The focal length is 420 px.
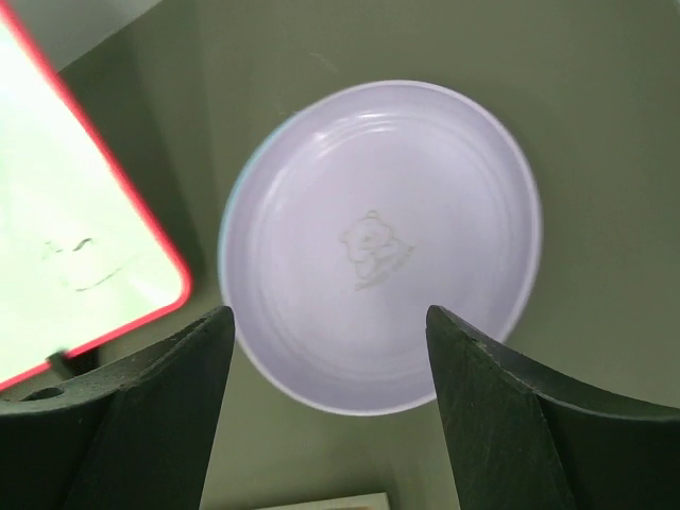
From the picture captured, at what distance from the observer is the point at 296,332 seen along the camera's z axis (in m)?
0.27

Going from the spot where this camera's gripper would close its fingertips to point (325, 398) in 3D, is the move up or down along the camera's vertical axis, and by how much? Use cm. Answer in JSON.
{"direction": "down", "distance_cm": 5.9}

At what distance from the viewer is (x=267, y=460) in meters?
0.28

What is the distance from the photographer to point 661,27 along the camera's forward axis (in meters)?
0.23

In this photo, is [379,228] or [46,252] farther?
[46,252]

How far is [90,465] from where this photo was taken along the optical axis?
6.2cm

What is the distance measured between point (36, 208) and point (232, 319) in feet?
0.75

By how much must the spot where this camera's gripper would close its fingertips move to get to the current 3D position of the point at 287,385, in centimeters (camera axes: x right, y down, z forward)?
(-2.7, 5.4, 9.4)

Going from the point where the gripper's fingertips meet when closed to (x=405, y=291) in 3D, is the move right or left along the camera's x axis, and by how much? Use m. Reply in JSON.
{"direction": "right", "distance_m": 0.043}

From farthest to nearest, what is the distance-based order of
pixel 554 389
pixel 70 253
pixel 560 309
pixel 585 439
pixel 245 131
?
pixel 245 131
pixel 70 253
pixel 560 309
pixel 554 389
pixel 585 439

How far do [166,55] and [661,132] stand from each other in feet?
1.31

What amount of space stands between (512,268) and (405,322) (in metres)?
0.07

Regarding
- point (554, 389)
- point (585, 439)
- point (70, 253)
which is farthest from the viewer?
point (70, 253)

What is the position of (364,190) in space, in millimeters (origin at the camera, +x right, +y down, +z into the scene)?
(16, -44, 271)

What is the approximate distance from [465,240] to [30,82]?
0.28 m

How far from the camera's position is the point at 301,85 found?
0.32 m

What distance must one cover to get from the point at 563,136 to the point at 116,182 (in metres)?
0.28

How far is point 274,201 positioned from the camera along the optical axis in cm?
29.2

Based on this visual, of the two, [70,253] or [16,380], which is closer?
[70,253]

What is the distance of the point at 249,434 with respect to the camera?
28.7 centimetres

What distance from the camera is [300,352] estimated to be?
0.26m

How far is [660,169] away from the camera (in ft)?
0.73

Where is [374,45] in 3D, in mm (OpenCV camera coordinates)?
(26, -157, 305)

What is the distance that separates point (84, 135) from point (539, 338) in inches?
11.86

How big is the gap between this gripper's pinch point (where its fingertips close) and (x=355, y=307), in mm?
113

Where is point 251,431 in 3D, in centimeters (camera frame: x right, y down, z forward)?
(-6.1, 12.0, 28.7)

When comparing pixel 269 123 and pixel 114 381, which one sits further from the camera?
pixel 269 123
